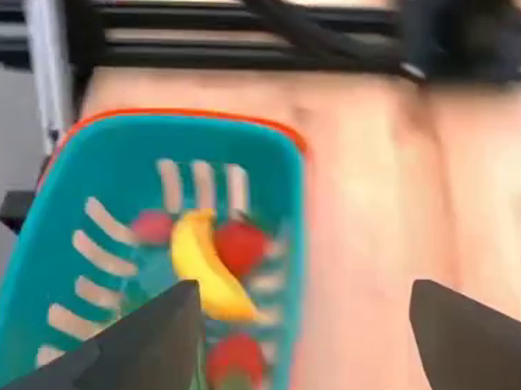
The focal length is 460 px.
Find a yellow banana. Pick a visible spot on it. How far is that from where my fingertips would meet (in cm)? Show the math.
Where the fingertips would meet: pixel (313, 293), depth ~ 10.9 cm
Yellow banana: pixel (203, 269), depth ~ 31.0 cm
Ahead = object depth - fingertip depth = 31.0 - 10.9 = 20.1 cm
Right of the fingertips ~ -5.5 cm
Down from the fingertips ~ 1.8 cm
Distance = sqrt(ahead**2 + right**2 + down**2) = sqrt(20.1**2 + (-5.5)**2 + 1.8**2) = 20.9 cm
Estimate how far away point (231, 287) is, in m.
0.31
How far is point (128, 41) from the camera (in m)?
0.44
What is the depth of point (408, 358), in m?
0.32
